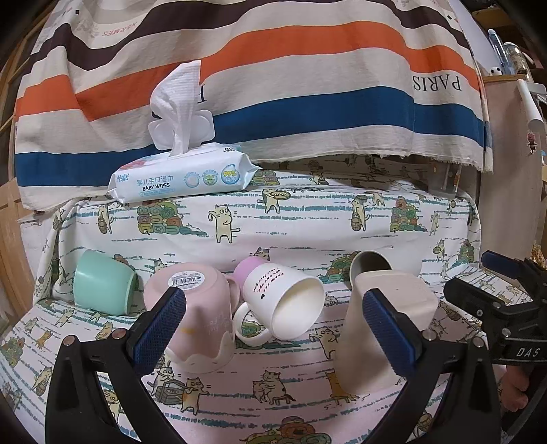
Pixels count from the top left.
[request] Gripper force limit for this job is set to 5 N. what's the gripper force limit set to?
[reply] 5 N
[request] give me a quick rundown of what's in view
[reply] Several cups and mugs sit on a cloth printed with cartoon cats, some tipped over and some upside down. A pack of baby wipes with a wipe sticking out is behind them, in front of a hanging striped cloth. Black gripper parts show at the bottom and right edges.
[request] is the striped hanging cloth at 273,85 nearer to camera compared to the mint-green plastic cup at 102,281
Write 1 for yes and 0 for no.
[reply] 0
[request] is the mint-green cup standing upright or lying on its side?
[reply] It's lying on its side.
